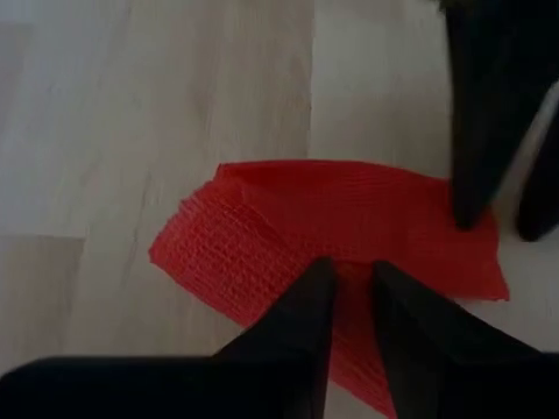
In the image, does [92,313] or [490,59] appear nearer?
[490,59]

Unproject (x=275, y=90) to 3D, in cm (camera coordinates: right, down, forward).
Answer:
(-0.1, -5.0, 15.8)

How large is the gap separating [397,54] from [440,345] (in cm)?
13.6

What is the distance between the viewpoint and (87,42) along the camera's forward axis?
0.173 m

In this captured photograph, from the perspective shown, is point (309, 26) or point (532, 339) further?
point (309, 26)

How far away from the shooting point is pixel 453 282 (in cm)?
11.9

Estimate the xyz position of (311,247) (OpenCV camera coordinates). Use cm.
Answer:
(1.0, 1.1, 11.1)

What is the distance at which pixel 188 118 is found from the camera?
0.158m

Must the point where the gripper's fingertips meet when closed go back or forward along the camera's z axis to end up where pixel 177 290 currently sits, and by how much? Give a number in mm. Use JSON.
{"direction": "forward", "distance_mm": 32}

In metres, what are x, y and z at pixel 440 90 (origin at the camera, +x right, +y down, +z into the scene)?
(0.068, -0.050, 0.152)

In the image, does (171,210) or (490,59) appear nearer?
(490,59)

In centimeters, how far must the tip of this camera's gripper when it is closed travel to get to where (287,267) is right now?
1.9

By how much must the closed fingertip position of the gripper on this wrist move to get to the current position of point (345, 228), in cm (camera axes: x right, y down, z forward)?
(0.0, -1.4, 1.1)

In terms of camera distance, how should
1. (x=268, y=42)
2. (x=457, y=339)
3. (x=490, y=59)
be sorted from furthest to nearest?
1. (x=268, y=42)
2. (x=490, y=59)
3. (x=457, y=339)

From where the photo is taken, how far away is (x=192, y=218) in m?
0.116

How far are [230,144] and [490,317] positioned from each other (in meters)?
0.117

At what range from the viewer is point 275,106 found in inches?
6.16

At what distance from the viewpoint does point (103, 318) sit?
0.140m

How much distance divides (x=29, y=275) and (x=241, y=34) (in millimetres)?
127

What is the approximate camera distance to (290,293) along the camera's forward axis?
3.21 inches

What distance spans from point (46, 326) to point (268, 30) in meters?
0.145

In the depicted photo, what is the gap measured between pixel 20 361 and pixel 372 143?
0.149 m

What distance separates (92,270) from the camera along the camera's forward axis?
0.145m

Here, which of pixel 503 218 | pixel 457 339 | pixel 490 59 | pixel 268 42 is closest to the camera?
pixel 457 339

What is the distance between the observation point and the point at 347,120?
0.152 meters

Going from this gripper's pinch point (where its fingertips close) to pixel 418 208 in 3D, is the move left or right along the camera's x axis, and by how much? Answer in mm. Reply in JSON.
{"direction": "right", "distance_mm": 27}
